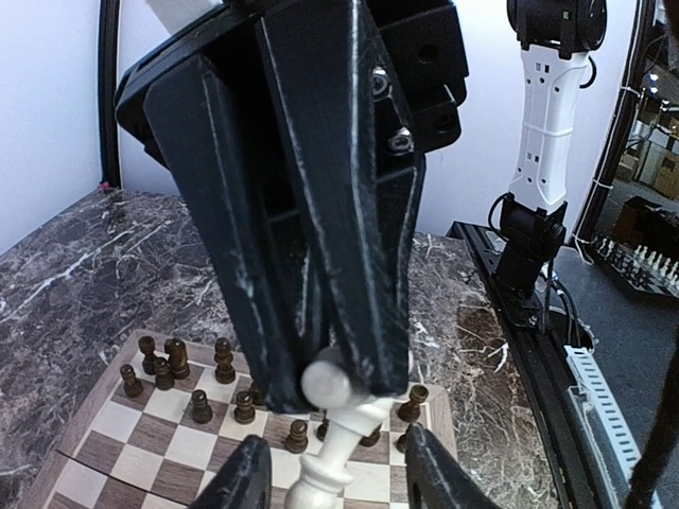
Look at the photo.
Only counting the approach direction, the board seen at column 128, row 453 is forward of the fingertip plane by 6.2 cm.
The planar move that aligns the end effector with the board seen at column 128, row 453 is 14.1 cm to the left and 11.6 cm down.
